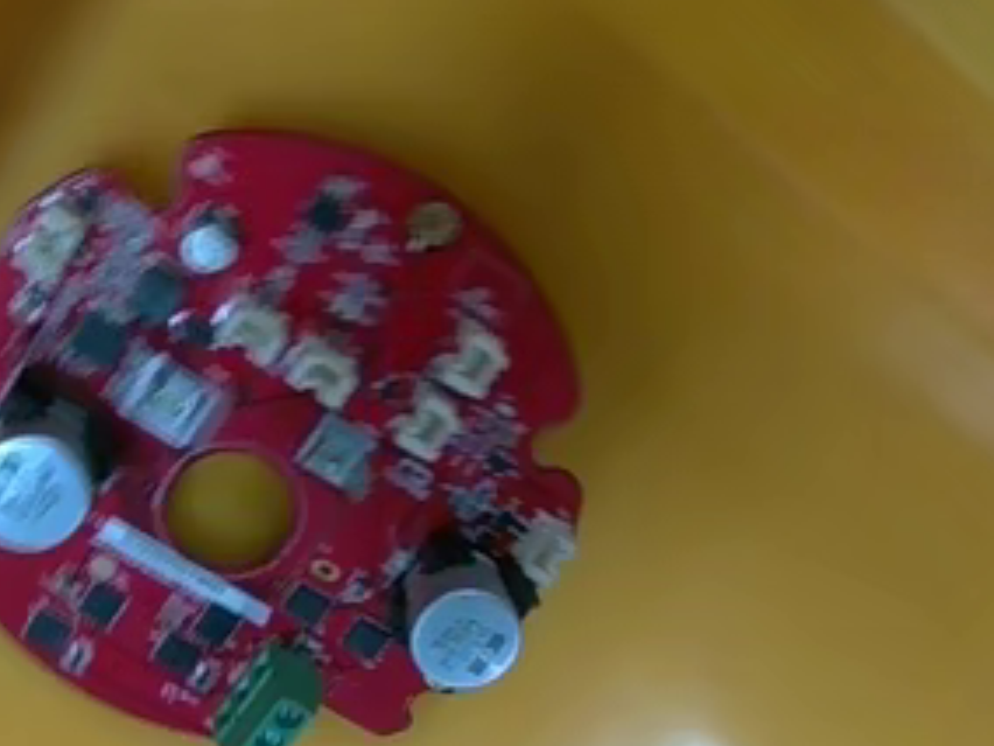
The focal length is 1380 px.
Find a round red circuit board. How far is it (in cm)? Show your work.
Position in the image: (246, 460)
Opposite edges: (34, 650), (469, 214)
Apparent size = √((469 − 34)² + (650 − 214)²) = 616 px
True size ≈ 8.8 cm
Distance = focal length × true size / apparent size = 1380 × 8.8 / 616 = 19.7 cm
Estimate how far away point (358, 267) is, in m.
0.183
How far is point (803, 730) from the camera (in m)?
0.237
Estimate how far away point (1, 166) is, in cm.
18.3
